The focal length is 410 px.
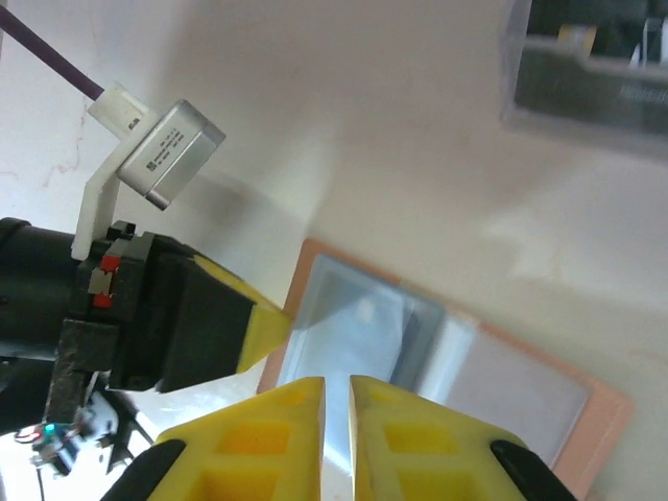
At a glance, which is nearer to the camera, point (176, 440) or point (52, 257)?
point (176, 440)

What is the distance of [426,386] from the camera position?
0.183m

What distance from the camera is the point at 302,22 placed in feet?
0.741

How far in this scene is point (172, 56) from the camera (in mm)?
290

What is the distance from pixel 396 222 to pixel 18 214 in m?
0.450

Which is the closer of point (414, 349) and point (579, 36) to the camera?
point (579, 36)

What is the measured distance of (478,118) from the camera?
0.177 meters

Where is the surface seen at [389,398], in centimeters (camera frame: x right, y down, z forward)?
(1.1, 2.9, 7.9)

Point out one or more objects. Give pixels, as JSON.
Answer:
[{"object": "clear plastic box", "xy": [585, 63]}]

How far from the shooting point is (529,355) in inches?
6.60

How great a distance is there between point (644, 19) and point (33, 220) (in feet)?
1.662

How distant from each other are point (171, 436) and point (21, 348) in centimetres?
14.0

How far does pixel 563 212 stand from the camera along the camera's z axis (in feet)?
0.525

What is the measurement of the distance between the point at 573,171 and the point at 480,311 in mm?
67

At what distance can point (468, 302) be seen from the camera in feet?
0.597

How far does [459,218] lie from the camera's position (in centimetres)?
18.3

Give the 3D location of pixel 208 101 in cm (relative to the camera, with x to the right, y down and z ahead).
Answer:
(-8.2, -9.9, 27.0)

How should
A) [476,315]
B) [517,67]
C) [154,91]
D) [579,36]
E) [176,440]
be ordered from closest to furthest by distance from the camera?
[176,440] → [579,36] → [517,67] → [476,315] → [154,91]
